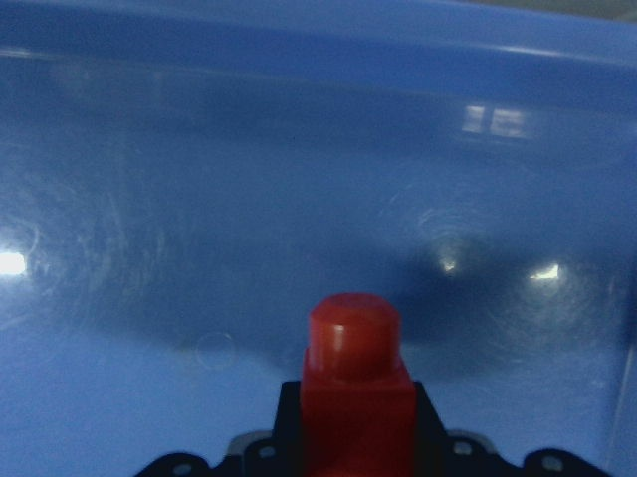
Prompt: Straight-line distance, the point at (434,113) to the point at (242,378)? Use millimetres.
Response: 132

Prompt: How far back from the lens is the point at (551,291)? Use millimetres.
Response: 191

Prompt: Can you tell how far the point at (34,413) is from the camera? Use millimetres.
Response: 190

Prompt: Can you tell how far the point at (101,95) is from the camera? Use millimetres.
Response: 172

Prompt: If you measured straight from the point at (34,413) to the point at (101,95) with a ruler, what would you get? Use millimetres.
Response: 133

